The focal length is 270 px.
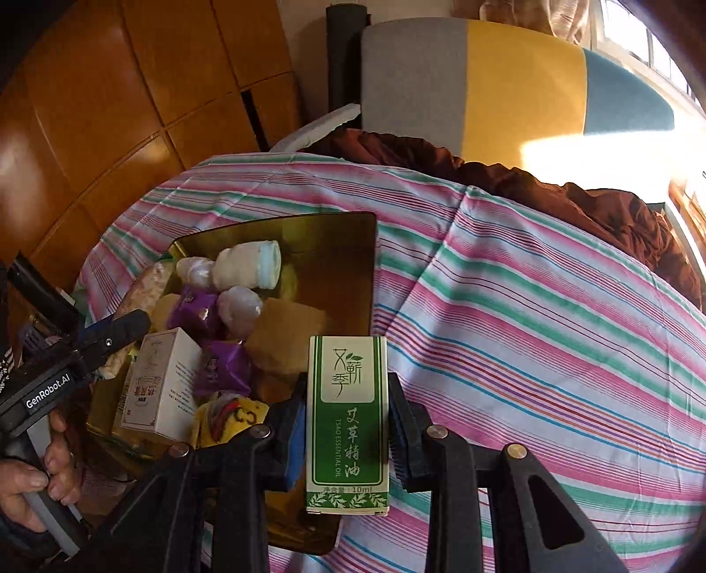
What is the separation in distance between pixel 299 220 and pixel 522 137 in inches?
30.43

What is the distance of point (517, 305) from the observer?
22.5 cm

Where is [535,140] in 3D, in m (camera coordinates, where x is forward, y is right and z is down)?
(0.547, 0.566, -0.501)

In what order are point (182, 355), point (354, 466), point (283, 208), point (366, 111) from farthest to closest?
point (366, 111) > point (283, 208) > point (182, 355) > point (354, 466)

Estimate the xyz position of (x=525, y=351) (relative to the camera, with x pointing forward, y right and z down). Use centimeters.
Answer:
(19.9, 15.7, 3.9)

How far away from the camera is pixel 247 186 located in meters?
0.46

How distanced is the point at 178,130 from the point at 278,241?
0.87 metres

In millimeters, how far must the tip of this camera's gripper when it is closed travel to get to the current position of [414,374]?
104

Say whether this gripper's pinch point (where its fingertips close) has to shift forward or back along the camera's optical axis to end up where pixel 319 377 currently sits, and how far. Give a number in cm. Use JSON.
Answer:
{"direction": "back", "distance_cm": 2.7}

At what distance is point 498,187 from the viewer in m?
0.33

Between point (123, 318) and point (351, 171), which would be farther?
point (351, 171)

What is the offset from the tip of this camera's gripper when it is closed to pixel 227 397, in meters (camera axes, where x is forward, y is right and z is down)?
(0.031, -0.080, 0.023)

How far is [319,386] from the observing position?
0.332 feet

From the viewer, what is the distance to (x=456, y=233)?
11.62 inches

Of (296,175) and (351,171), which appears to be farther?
(296,175)

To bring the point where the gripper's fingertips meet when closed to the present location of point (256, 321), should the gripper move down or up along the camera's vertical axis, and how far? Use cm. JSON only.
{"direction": "up", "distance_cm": 2.5}

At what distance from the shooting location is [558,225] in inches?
11.05

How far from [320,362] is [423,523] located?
5.72 inches

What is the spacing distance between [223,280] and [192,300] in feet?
0.14

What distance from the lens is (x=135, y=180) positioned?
2.086 ft

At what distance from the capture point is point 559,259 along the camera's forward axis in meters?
0.25

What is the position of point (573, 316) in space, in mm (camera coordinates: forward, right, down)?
(208, 234, 9)

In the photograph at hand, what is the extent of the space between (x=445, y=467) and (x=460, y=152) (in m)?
0.92

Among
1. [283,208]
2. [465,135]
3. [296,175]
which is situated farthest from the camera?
[465,135]

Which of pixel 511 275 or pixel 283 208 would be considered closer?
pixel 511 275

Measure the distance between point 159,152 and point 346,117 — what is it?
674 mm

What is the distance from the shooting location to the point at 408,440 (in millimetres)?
79
